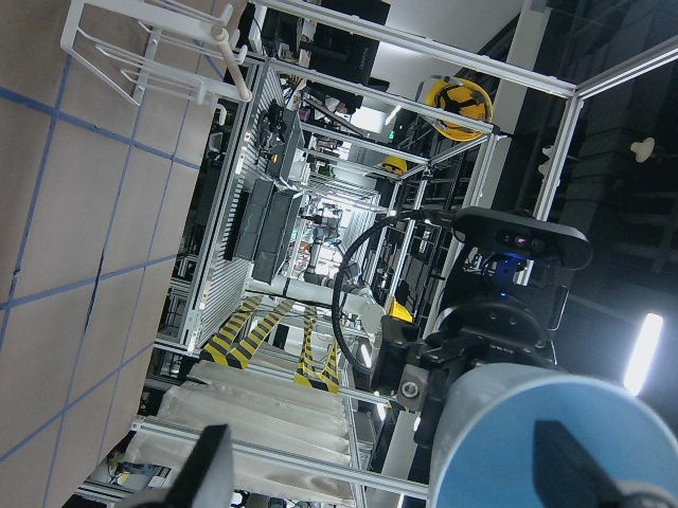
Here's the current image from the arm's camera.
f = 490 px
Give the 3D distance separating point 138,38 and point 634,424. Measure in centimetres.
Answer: 81.8cm.
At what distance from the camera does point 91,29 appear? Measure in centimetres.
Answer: 61.2cm.
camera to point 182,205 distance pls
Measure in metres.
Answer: 1.222m.
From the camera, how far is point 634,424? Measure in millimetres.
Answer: 134mm.
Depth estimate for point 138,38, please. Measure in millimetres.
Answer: 746mm.
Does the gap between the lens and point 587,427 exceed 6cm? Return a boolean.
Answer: True
